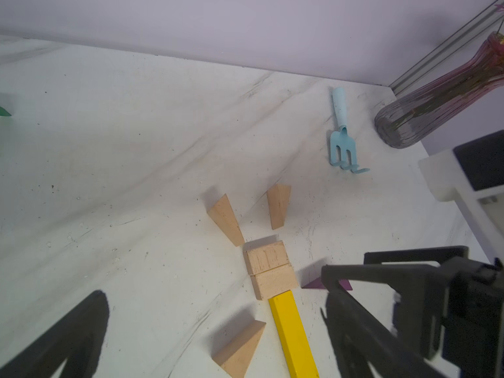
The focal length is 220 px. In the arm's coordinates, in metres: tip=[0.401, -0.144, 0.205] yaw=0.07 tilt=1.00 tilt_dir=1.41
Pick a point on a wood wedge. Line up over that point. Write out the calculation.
Wood wedge: pixel (238, 345)
Going straight down, the gripper lands at: (165, 304)
Gap right in the image ≈ 0.080 m
Gap up in the image ≈ -0.038 m
Image right, in the arm's axes = (cos(yaw), sin(yaw)) = (cos(0.07), sin(0.07)) = (0.998, 0.070)
Image up, in the arm's axes = (-sin(yaw), cos(yaw)) = (-0.070, 0.998)
Move = gap right × image right + gap up × image up = 0.080 × (0.998, 0.070) + (-0.038) × (-0.070, 0.998) = (0.083, -0.032) m
New position = tip + move = (0.401, -0.144) + (0.083, -0.032) = (0.484, -0.176) m
Length of the move = √(0.083² + (-0.032)²) = 0.089 m
Already lined up (within 0.02 m)? 0.089 ≥ 0.02, so no
